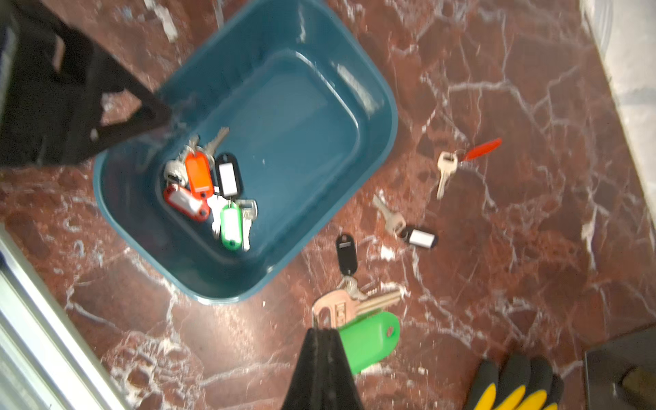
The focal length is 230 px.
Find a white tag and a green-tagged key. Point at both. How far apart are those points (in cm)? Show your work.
White tag: pixel (226, 171), depth ≈ 24.7 cm
Green-tagged key: pixel (231, 212), depth ≈ 25.1 cm
Difference across the image ≈ 4.1 cm
Depth difference = 25.1 − 24.7 = 0.4 cm
Total distance = √(difference across the image² + depth difference²) = √(4.1² + 0.4²) = 4.1 cm
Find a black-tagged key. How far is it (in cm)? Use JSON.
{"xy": [344, 244], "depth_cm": 27.6}
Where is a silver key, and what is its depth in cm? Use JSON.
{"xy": [447, 161], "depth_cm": 28.5}
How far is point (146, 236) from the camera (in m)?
0.207
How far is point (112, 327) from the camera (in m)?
0.250
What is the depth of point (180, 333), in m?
0.260
